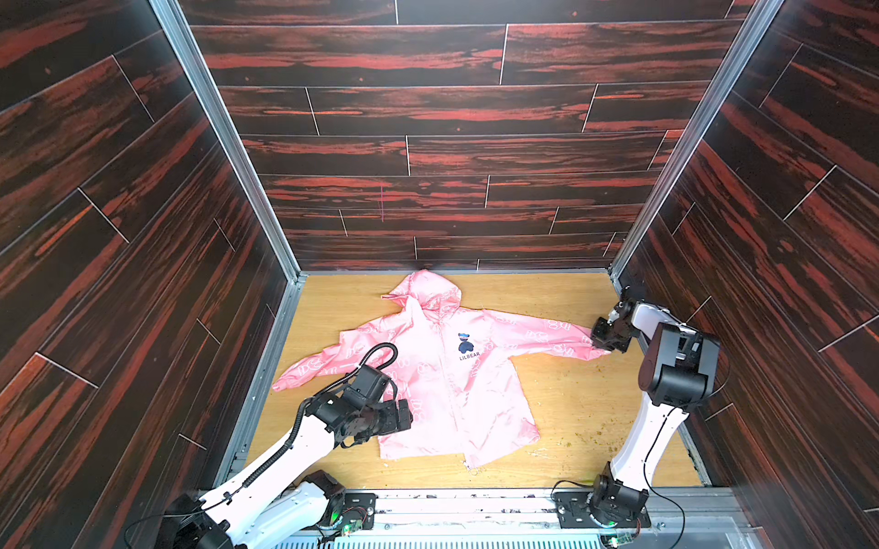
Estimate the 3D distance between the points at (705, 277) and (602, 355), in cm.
32.1
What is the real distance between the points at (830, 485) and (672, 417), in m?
0.294
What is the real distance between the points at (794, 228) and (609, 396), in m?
0.539
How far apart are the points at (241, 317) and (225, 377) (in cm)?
16.8
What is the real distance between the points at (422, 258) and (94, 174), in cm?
83.8
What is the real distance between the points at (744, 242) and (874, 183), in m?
0.215
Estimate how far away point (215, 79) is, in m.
0.778
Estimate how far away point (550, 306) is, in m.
1.137
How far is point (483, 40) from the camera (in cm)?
70.6
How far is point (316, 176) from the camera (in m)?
0.956
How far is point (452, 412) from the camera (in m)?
0.889
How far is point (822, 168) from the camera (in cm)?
57.8
